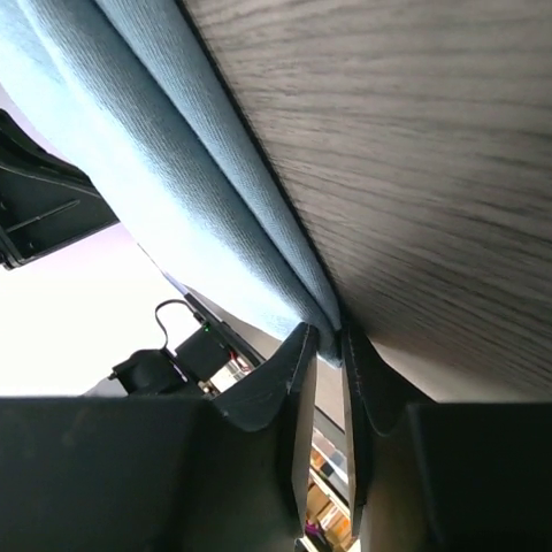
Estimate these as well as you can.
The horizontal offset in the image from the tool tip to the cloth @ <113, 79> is 0.050 m left.
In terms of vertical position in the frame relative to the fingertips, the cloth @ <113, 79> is further up.
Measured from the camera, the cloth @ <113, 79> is 0.106 m away.
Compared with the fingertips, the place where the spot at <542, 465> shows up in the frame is lower.
